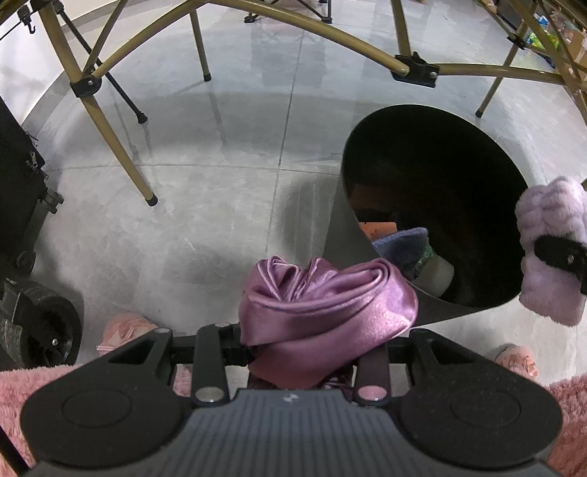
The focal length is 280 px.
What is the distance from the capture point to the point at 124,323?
34.6 cm

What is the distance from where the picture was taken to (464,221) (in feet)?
1.096

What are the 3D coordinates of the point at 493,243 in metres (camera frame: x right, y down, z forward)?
(0.245, 0.004, 0.275)

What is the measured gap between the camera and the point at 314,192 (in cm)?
52.6

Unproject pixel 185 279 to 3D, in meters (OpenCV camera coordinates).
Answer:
(-0.188, 0.071, 0.454)

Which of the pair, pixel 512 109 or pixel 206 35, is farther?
pixel 206 35

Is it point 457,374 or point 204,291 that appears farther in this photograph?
point 204,291

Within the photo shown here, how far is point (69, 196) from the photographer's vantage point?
528mm

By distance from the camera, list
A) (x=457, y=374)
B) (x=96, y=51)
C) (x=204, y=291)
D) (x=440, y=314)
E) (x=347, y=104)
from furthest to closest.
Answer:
(x=347, y=104)
(x=204, y=291)
(x=96, y=51)
(x=440, y=314)
(x=457, y=374)

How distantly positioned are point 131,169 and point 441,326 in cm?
60.8

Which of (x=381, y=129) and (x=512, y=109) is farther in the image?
(x=512, y=109)

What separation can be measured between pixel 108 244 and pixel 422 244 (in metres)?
0.554

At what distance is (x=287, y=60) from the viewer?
2.362 ft

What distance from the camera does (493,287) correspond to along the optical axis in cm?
23.9

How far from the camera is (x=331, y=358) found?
84 mm

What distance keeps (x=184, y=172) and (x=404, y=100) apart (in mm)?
598

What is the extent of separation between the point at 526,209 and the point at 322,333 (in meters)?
0.173

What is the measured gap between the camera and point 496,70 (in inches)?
7.70

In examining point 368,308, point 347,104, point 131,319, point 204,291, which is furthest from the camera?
point 347,104

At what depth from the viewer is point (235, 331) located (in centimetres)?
10.3

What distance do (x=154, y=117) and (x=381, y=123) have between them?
0.620 m

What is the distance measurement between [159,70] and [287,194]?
681 mm

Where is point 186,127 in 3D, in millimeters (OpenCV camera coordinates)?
(-258, -269, 600)
